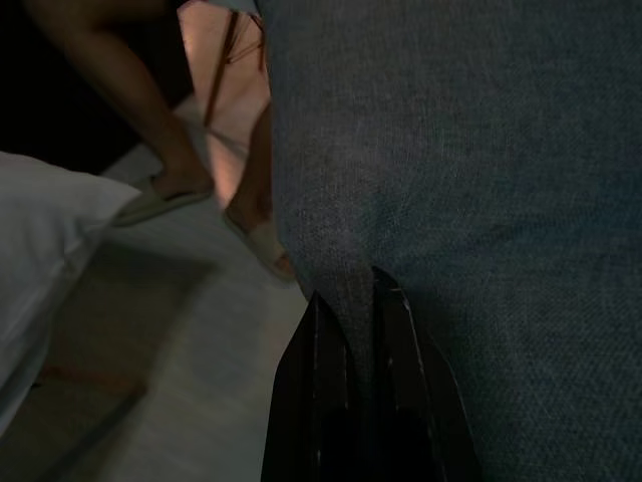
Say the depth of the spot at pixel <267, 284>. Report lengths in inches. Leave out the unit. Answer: 36.5
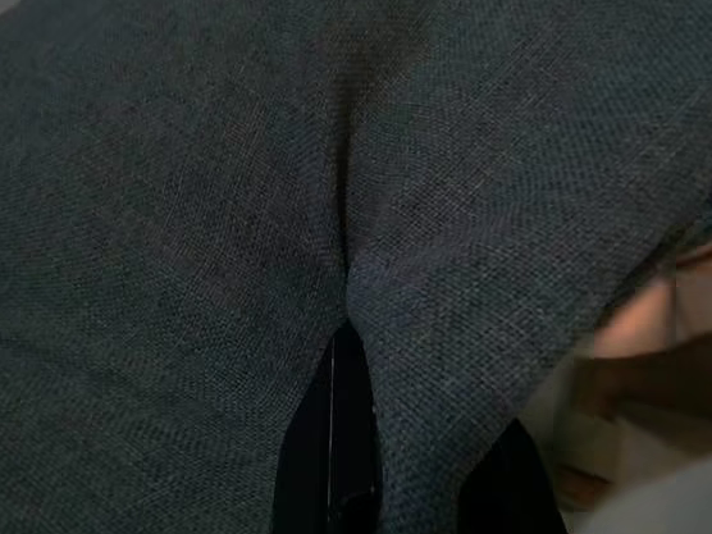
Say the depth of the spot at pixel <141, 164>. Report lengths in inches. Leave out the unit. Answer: 4.0
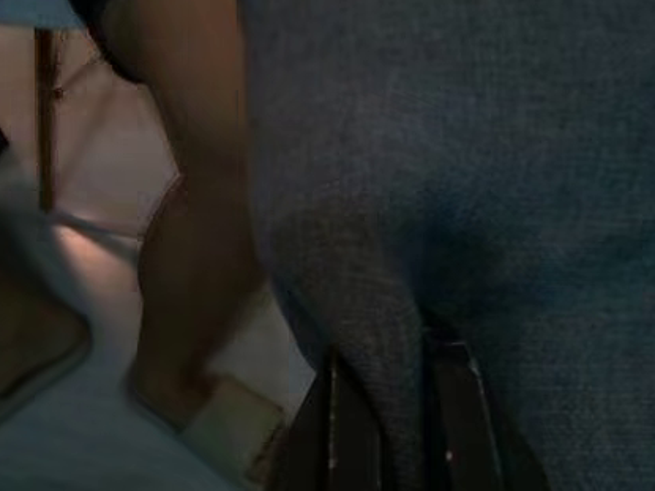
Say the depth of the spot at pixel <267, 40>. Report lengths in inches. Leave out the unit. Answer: 5.2
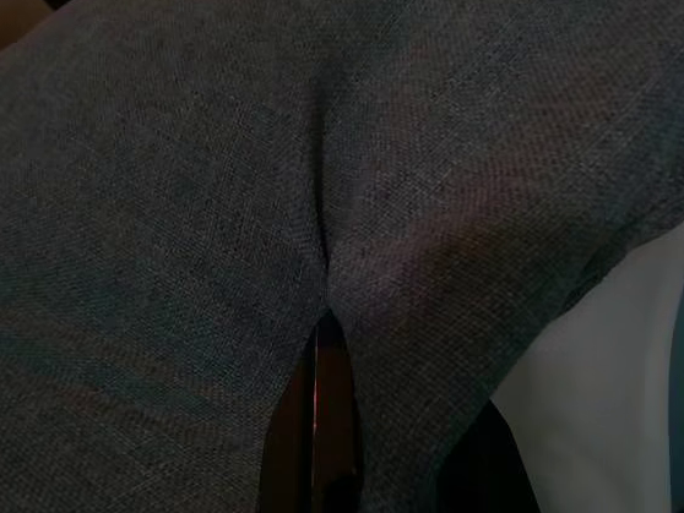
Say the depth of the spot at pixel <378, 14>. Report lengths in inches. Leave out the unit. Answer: 4.5
